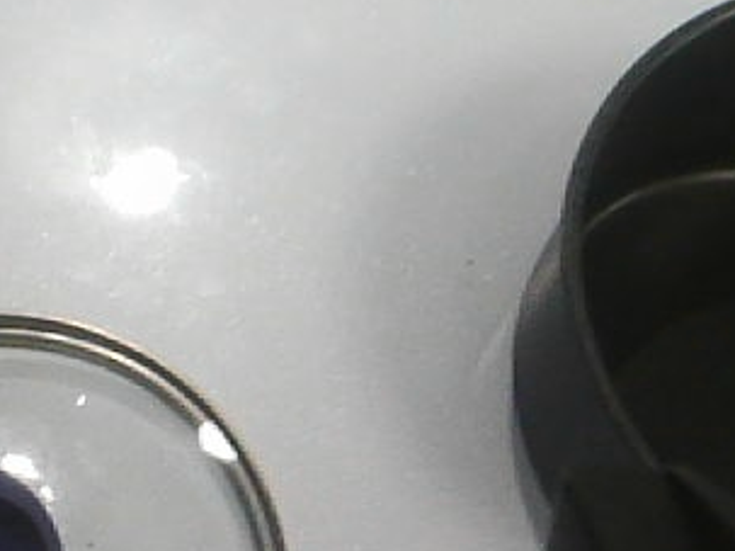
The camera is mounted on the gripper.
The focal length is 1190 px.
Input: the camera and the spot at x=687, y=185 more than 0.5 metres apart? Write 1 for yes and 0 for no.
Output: 0
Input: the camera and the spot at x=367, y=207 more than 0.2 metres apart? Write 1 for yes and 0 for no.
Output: 1
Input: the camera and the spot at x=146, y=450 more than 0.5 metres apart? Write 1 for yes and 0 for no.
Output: 0
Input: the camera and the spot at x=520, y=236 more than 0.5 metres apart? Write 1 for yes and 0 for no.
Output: 0
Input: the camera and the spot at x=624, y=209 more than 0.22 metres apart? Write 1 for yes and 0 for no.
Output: 1
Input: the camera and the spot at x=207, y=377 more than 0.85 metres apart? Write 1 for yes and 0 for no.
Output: 0
